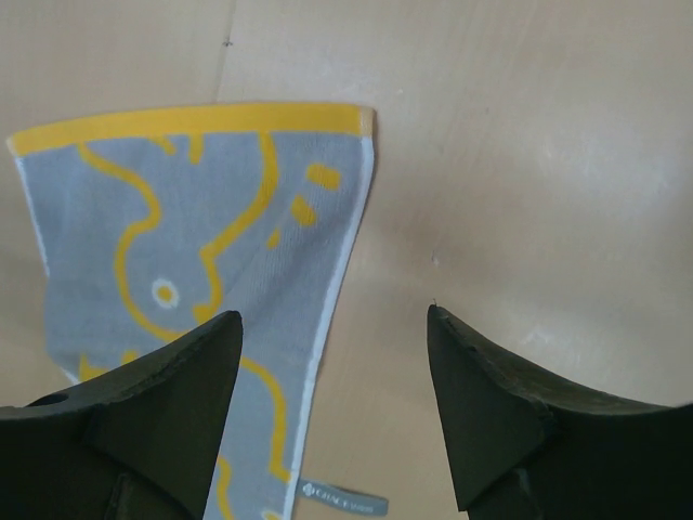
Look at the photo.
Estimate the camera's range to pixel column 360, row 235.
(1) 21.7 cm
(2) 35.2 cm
1
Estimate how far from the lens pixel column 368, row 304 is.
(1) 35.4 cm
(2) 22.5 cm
2
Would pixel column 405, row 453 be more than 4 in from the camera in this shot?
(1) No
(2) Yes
2
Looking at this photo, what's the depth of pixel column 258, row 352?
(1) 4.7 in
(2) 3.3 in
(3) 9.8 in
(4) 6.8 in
3
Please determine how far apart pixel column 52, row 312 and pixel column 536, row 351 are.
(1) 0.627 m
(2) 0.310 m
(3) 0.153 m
2
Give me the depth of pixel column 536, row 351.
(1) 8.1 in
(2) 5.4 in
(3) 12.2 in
1
